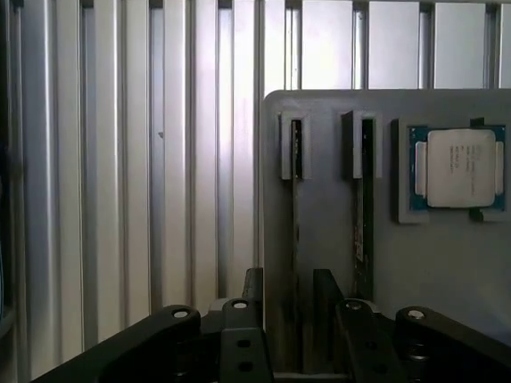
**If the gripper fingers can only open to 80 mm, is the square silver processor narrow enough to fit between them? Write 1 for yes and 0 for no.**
1

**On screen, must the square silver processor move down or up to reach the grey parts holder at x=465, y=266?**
down

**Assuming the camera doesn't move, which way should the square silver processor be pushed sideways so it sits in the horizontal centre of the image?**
left

